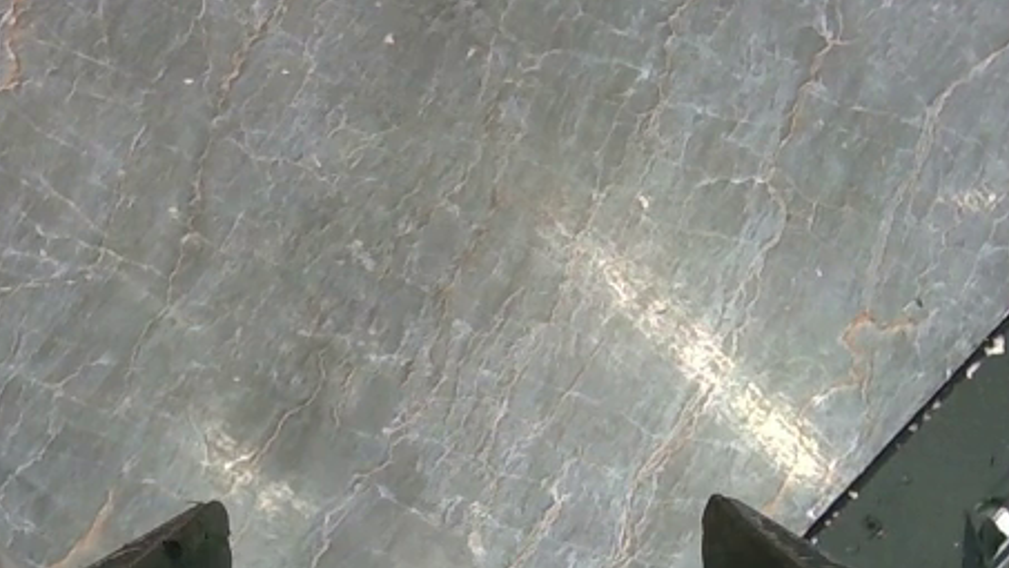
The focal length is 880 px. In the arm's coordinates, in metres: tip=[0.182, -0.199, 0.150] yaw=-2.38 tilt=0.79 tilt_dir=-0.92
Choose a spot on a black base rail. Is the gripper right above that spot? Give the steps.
Black base rail: pixel (998, 542)
Spot straight below the gripper: (421, 436)
Error right in the picture ≈ 0.211 m
Error up in the picture ≈ -0.042 m
Picture right, in the arm's axes = (cos(yaw), sin(yaw)) = (cos(-2.38), sin(-2.38)) = (-0.724, -0.690)
Picture up, in the arm's axes = (-sin(yaw), cos(yaw)) = (0.690, -0.724)
Move = error right × picture right + error up × picture up = 0.211 × (-0.724, -0.690) + (-0.042) × (0.690, -0.724) = (-0.182, -0.115) m
New position = tip + move = (0.182, -0.199) + (-0.182, -0.115) = (0.000, -0.314) m
Length of the move = √((-0.182)² + (-0.115)²) = 0.215 m
Lined up (within 0.02 m)? 0.215 ≥ 0.02, so no
